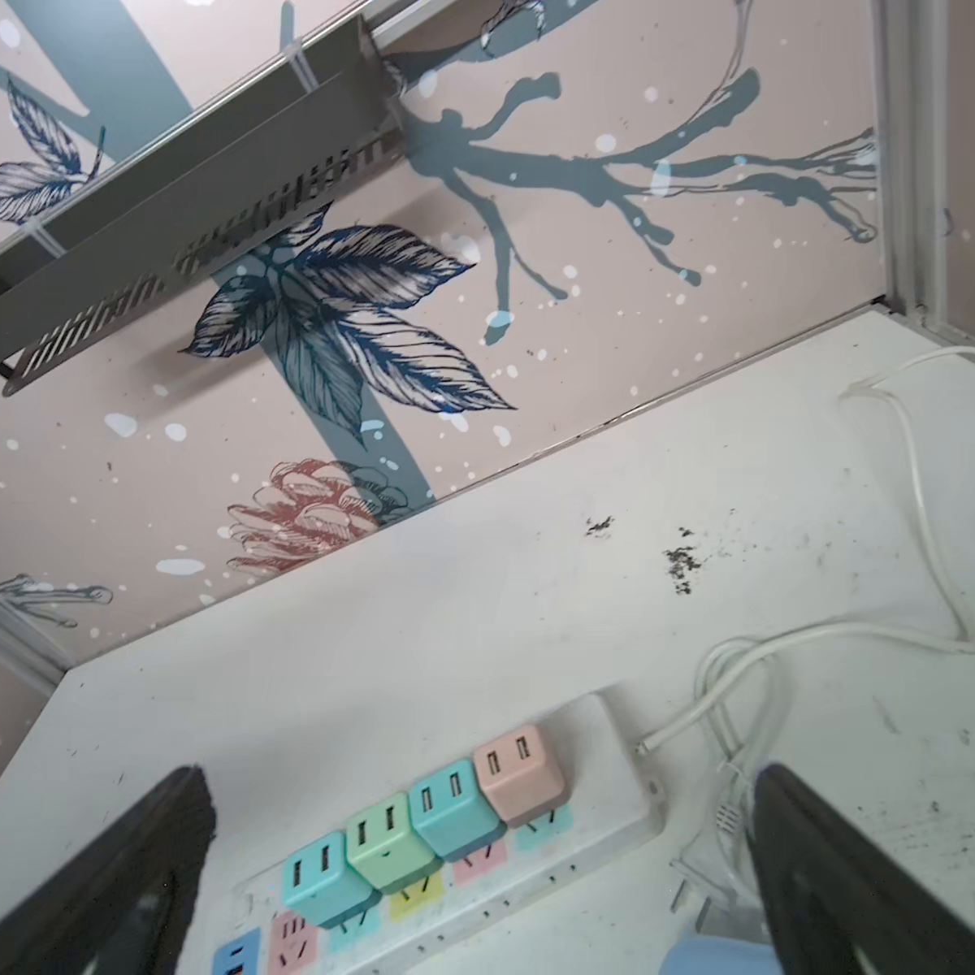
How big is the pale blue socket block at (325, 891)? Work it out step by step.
Real size ≈ 4.4 cm
Opposite edges: (302, 849), (340, 919)
Apparent size = √((340 − 302)² + (919 − 849)²) = 80 px
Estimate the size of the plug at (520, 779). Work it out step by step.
Real size ≈ 4.8 cm
Opposite edges: (500, 738), (539, 815)
Apparent size = √((539 − 500)² + (815 − 738)²) = 86 px
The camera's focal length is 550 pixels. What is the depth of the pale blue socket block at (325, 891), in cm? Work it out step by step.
Depth = focal length × real size ÷ apparent size = 550 × 4.4 ÷ 80 = 30.2 cm
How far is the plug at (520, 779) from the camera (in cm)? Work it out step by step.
Depth = focal length × real size ÷ apparent size = 550 × 4.8 ÷ 86 = 30.7 cm
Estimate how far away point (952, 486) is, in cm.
38.6
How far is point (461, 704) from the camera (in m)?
0.439
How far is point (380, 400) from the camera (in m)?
0.650
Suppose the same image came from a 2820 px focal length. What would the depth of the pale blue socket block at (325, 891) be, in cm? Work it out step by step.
Depth = focal length × real size ÷ apparent size = 2820 × 4.4 ÷ 80 = 155.1 cm
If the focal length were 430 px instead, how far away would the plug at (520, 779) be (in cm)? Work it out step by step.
Depth = focal length × real size ÷ apparent size = 430 × 4.8 ÷ 86 = 24.0 cm
